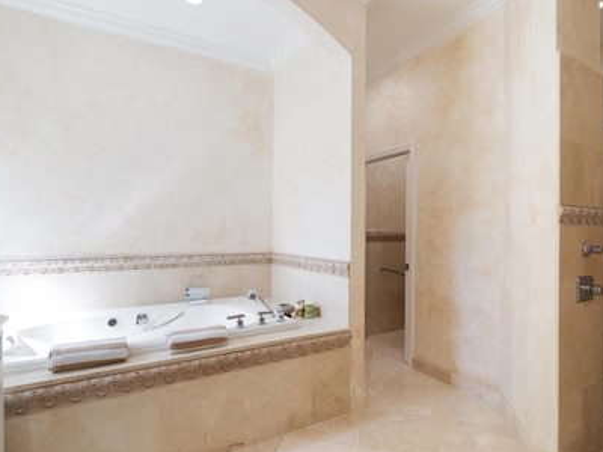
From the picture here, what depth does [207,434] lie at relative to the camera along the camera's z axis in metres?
1.69

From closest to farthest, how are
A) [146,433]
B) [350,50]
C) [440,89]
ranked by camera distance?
[146,433], [350,50], [440,89]

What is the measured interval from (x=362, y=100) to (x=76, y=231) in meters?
2.24

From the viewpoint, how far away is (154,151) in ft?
9.10

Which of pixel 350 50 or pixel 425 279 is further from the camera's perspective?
pixel 425 279

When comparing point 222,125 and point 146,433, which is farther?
point 222,125

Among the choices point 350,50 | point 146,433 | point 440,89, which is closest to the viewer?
point 146,433

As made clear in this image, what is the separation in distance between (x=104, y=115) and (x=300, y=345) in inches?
87.3

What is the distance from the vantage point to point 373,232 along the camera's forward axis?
387 cm

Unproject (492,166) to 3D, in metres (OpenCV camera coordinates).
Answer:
(1.30, -0.39, 2.37)

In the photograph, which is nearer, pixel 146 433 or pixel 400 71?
pixel 146 433

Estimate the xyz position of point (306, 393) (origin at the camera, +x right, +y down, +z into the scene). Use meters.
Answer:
(0.03, 1.02, 1.99)

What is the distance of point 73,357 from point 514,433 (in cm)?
239

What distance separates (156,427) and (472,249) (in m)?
2.28

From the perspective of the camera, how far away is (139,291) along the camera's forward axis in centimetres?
268

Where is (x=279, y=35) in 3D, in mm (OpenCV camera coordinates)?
(-176, -1492, 2808)

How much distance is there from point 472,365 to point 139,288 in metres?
2.60

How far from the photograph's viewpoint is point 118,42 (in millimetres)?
2675

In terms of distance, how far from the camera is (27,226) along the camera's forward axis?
2.35 m

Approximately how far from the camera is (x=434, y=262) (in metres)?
2.76

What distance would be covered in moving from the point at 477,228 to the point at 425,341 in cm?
102

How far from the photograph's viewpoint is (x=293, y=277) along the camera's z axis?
285cm

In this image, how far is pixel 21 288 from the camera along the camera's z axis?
2.31 m
